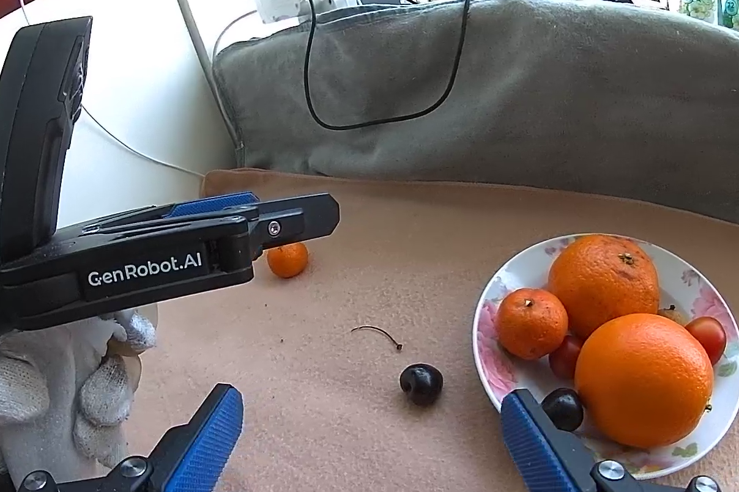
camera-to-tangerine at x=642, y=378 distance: 127mm
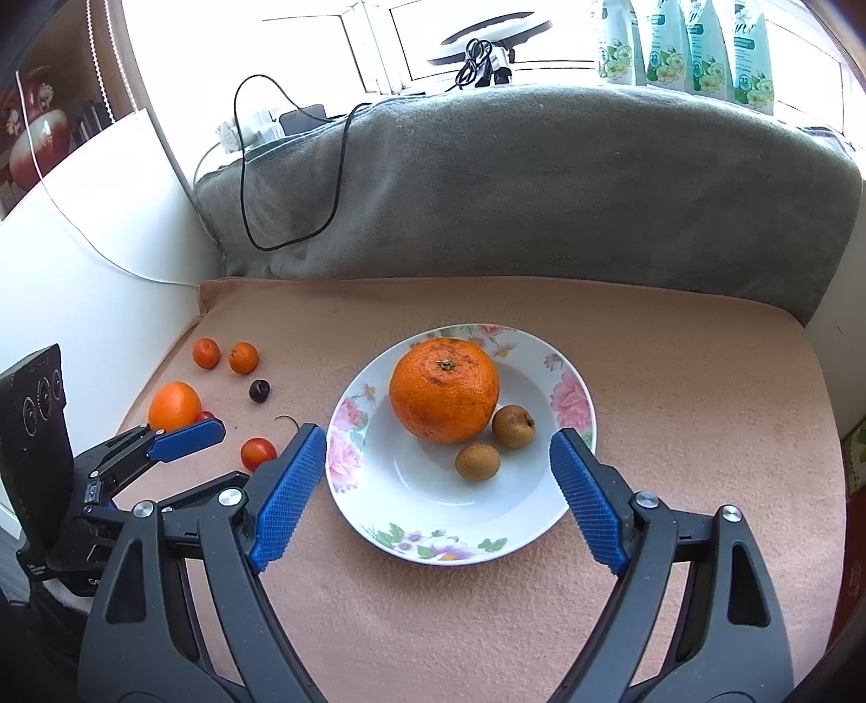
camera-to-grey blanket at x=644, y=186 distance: 195mm
